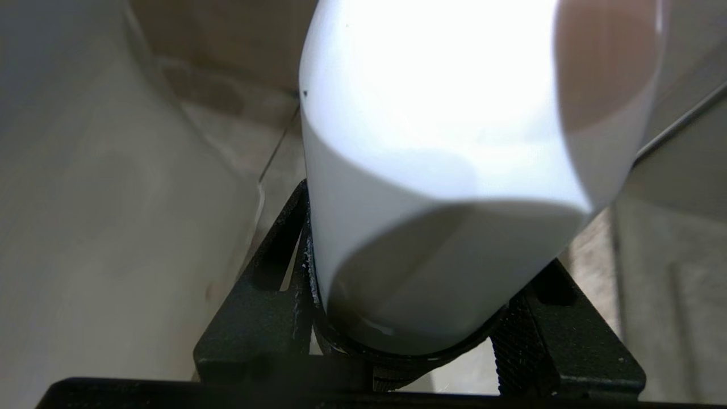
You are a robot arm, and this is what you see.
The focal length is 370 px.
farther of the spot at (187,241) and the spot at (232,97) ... spot at (232,97)
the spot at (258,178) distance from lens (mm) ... 452
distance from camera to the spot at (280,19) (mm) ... 431
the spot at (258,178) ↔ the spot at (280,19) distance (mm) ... 190
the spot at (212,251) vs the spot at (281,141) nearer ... spot at (212,251)
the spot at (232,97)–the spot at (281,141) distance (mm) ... 102
